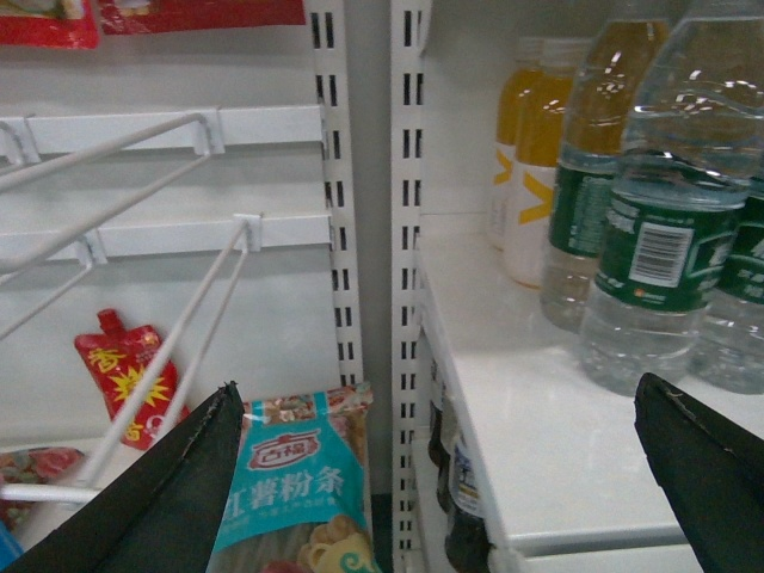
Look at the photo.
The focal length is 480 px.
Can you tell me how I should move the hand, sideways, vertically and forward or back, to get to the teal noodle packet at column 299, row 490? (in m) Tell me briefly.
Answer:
Move 0.097 metres left, 0.316 metres down and 0.224 metres forward.
